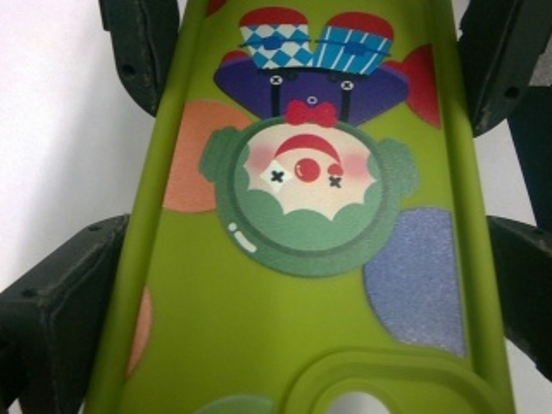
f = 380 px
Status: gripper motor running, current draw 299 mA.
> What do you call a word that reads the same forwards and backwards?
A palindrome
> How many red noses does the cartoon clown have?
One
> What's the spatial distance between the point at (401,244) and the case at (288,344), in millimeters? Use a full sentence.
Going straight from the point at (401,244) to the case at (288,344) covers 31mm.
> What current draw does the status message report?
The reported current draw is 299 mA.
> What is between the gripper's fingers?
A green case with a clown design
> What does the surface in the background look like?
It is a plain white or pale grey surface.
